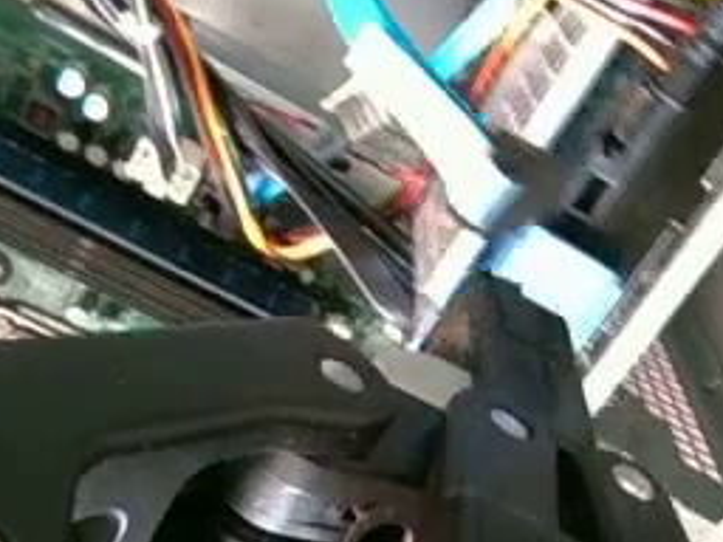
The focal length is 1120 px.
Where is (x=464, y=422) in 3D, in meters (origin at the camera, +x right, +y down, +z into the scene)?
(0.011, 0.016, 0.119)

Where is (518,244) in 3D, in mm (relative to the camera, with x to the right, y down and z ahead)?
(31, -5, 221)

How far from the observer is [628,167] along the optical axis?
0.706ft

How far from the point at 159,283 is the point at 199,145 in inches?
2.19

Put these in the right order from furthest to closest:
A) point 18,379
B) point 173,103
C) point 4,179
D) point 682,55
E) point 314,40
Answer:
1. point 314,40
2. point 4,179
3. point 173,103
4. point 682,55
5. point 18,379

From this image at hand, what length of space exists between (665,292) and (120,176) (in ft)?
0.623

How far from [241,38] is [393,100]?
0.206m

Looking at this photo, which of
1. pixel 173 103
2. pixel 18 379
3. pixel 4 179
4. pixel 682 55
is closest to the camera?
pixel 18 379

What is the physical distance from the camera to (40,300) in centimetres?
38.0

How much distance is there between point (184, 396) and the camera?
9.9 centimetres

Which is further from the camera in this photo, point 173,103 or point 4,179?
point 4,179

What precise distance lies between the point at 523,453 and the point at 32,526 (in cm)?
5.8

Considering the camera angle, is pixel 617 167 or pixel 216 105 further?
pixel 216 105

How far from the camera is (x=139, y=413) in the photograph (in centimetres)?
9.4

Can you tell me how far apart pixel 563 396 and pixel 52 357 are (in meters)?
0.064

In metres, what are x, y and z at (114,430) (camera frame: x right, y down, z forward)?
(-0.020, 0.013, 0.091)

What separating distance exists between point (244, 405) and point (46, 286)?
0.953 ft

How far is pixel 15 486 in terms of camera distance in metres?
0.080

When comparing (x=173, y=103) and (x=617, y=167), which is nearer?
(x=617, y=167)

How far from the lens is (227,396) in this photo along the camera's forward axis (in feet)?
0.337

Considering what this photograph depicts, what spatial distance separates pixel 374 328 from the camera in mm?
381

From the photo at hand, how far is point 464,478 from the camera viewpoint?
0.350 feet

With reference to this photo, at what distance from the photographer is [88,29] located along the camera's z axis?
35.5 centimetres
